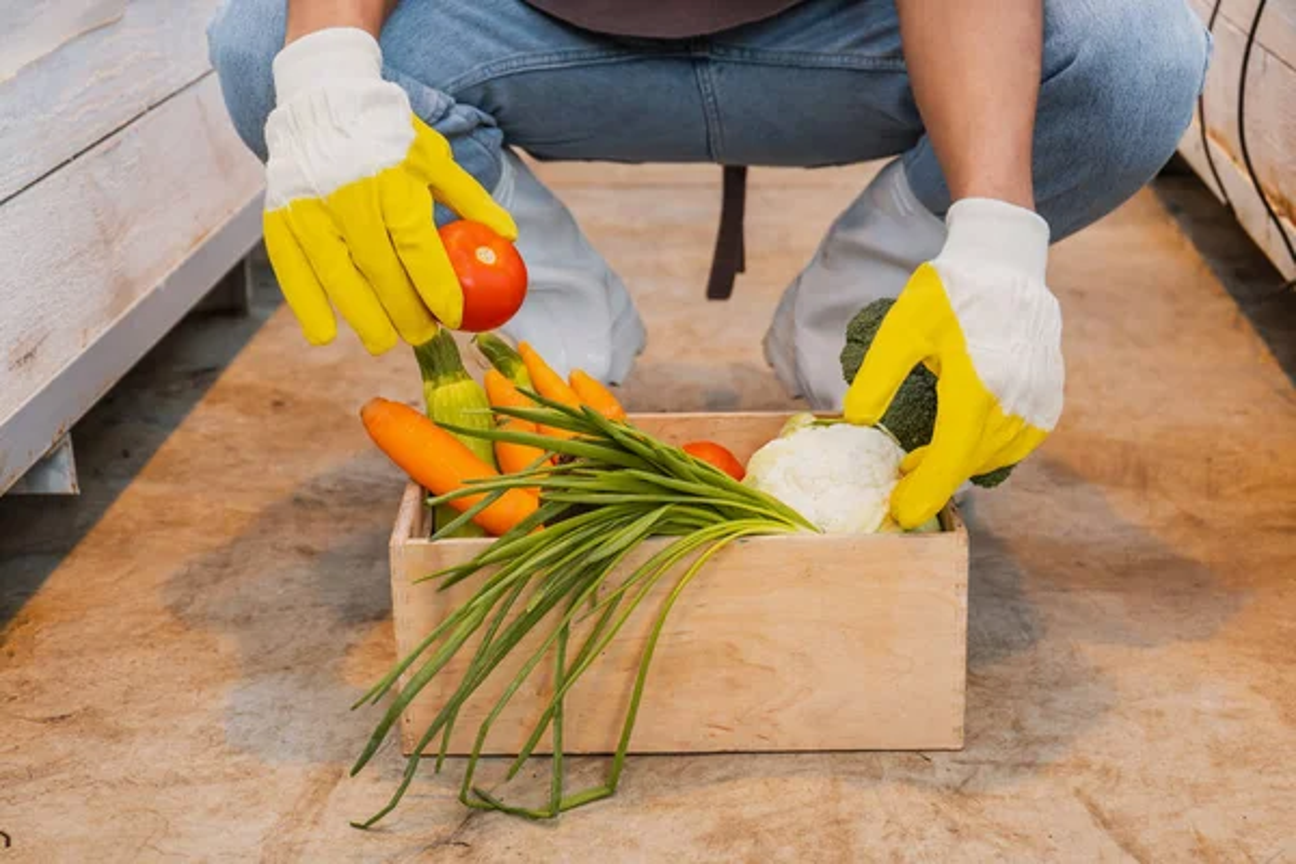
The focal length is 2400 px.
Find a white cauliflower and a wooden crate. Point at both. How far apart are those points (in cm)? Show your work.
White cauliflower: pixel (830, 474), depth ~ 177.6 cm
Wooden crate: pixel (737, 640), depth ~ 172.6 cm
Gap in the image plane ~ 13.8 cm
Depth gap = 177.6 - 172.6 = 5.0 cm
Straight-line distance = sqrt(gap in the image plane**2 + depth gap**2) = sqrt(13.8**2 + 5.0**2) = 14.7 cm
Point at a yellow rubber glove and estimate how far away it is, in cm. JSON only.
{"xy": [970, 355], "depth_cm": 166.5}
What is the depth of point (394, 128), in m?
1.732
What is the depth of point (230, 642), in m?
1.962
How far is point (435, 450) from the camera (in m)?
1.796
